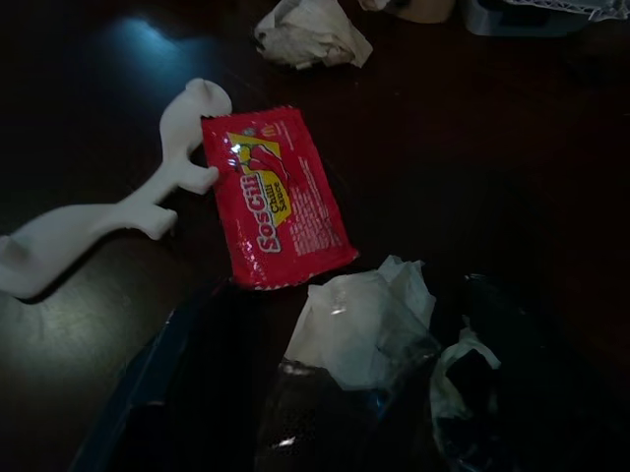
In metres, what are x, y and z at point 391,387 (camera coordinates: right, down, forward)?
(0.017, 0.035, 0.088)

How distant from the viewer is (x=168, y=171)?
0.121 meters

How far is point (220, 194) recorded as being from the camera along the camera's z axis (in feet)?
0.383

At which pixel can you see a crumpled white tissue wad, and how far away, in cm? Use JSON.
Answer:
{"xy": [365, 324], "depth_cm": 9.3}

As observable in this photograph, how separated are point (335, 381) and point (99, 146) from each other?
106 millimetres

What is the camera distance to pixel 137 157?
0.129 meters

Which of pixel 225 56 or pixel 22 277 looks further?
pixel 225 56

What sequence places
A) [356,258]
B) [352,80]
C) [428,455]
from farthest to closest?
[352,80] > [356,258] > [428,455]

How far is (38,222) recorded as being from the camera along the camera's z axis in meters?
0.108

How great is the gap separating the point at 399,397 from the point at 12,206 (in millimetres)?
119

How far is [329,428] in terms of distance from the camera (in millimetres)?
86

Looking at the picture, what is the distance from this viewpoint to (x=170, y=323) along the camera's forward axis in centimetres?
7.7

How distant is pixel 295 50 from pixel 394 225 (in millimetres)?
83

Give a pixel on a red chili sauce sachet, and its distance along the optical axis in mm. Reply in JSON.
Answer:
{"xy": [277, 198], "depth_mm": 115}

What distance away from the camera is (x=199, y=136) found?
0.129 metres

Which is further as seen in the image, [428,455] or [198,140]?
[198,140]

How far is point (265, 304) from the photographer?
0.350 ft

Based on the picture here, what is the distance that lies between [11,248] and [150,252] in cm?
3.2

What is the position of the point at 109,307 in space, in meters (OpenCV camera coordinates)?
(-0.054, 0.020, 0.104)
